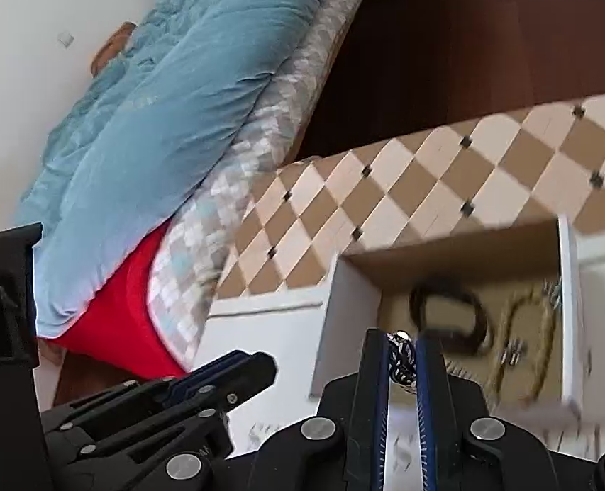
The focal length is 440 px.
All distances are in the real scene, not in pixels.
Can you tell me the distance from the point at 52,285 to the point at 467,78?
1171mm

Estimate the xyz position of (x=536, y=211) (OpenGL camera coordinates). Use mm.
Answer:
(194, 28, -328)

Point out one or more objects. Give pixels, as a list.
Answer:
- silver chain (402, 350)

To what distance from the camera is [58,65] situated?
6.376 ft

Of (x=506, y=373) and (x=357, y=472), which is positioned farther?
(x=506, y=373)

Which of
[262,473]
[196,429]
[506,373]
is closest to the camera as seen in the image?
[262,473]

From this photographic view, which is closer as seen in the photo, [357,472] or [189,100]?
[357,472]

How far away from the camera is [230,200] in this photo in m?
0.661

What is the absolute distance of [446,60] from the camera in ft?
4.128

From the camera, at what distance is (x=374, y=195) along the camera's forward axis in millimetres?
465

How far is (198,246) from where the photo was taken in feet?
2.048

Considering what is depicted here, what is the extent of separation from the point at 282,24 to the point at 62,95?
1796 millimetres

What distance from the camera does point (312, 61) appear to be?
0.814 m

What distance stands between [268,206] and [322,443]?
51.8 cm

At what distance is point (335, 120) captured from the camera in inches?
57.44

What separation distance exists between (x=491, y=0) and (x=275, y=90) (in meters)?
1.079

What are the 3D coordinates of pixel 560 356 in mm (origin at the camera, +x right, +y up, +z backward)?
(175, -80, -258)

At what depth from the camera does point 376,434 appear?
79mm
